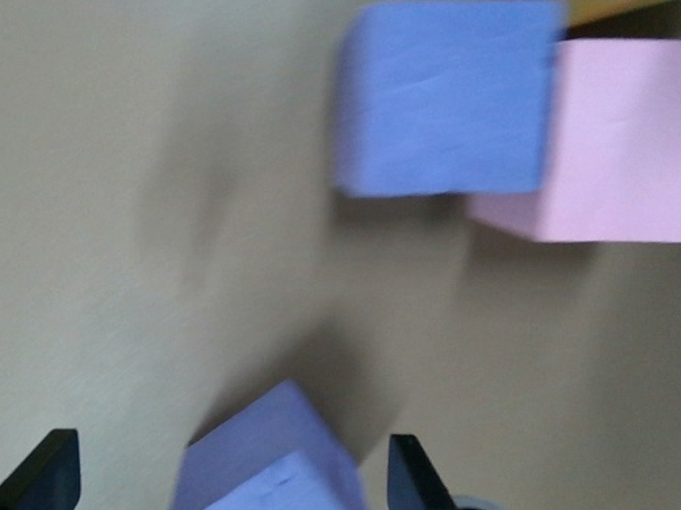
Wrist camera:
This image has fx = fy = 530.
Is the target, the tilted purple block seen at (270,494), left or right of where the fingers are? right
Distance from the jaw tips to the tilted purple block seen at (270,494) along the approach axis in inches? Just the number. 0.9
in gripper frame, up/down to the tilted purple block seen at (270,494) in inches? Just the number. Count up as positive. -0.9
